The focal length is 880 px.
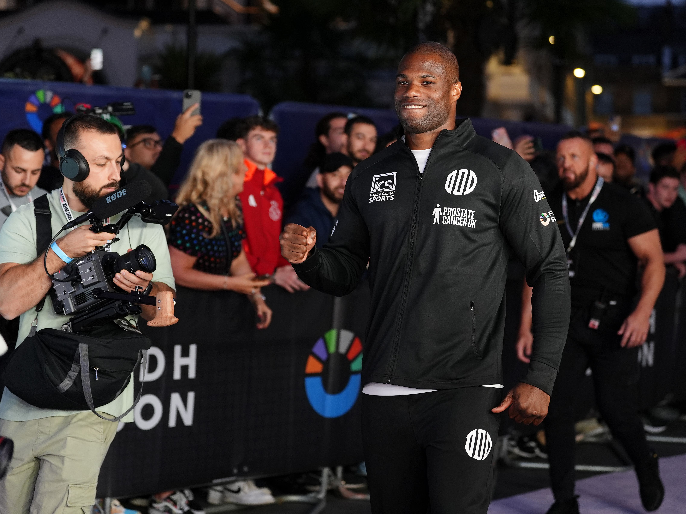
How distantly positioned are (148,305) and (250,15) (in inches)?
1150

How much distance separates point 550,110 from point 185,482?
1253 inches

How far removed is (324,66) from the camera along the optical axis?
23.0m

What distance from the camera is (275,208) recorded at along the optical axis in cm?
641

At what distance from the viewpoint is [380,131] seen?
8.79 metres

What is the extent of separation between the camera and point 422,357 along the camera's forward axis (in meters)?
3.29

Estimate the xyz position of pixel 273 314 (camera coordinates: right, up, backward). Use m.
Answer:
(-0.45, -0.37, -5.61)

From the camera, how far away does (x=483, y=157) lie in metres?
3.40

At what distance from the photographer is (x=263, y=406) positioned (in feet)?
18.3

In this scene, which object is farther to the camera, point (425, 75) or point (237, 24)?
point (237, 24)

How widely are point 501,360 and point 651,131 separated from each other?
82.5 metres

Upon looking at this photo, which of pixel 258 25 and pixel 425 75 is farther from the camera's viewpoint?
pixel 258 25

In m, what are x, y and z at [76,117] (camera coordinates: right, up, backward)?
(-1.02, 0.53, -3.35)

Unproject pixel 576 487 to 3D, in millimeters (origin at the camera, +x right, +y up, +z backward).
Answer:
(1694, -1673, -6407)

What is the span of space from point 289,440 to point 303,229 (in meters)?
2.85

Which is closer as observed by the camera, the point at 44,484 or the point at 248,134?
the point at 44,484

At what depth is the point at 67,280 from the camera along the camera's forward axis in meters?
3.19

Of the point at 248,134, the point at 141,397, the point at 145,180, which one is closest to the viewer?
the point at 145,180

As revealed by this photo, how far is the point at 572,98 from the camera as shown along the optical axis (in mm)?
46261

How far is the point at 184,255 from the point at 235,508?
1.69 m

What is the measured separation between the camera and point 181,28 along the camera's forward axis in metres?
27.7

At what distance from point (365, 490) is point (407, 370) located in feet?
10.1

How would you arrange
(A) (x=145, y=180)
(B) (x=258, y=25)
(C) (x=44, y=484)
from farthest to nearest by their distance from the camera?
(B) (x=258, y=25), (A) (x=145, y=180), (C) (x=44, y=484)
